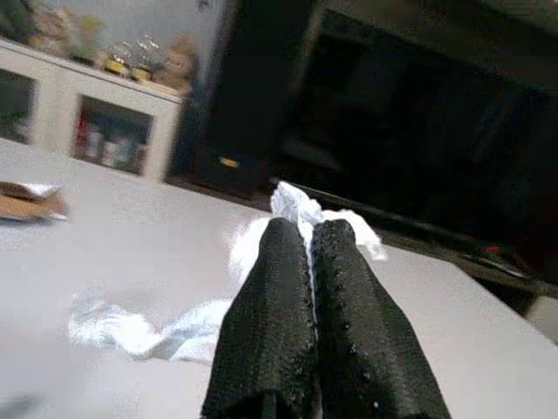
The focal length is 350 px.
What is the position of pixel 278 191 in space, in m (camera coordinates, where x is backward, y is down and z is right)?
(-0.122, -0.005, 0.000)

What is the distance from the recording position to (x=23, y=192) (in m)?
0.485

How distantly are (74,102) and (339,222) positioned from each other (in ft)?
3.956

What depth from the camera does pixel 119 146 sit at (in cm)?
120.2

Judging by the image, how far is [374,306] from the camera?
64 mm

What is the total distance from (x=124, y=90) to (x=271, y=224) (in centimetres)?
113.7

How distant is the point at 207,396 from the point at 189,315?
5.0 cm

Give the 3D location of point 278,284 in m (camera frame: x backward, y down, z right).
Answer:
(-0.067, 0.015, 0.000)

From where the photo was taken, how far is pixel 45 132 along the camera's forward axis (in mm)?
1087

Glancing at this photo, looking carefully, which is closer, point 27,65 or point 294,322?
point 294,322

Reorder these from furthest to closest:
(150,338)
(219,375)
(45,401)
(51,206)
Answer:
(51,206) > (45,401) > (150,338) > (219,375)

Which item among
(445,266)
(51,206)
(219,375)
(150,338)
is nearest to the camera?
(219,375)

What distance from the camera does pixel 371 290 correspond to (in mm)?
68

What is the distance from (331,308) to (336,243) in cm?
2.1

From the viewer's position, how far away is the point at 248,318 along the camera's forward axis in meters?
0.062

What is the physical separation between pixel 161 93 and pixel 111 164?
0.306 metres

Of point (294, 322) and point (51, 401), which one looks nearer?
point (294, 322)

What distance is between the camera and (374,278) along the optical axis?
0.242 ft

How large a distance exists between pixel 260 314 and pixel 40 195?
1.834 ft

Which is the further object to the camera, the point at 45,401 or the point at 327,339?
the point at 45,401

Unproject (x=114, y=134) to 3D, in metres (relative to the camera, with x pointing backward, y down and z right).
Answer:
(-1.191, -0.242, -0.555)

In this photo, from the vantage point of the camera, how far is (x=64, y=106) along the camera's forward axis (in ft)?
3.501

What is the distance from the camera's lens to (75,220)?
53.2 cm
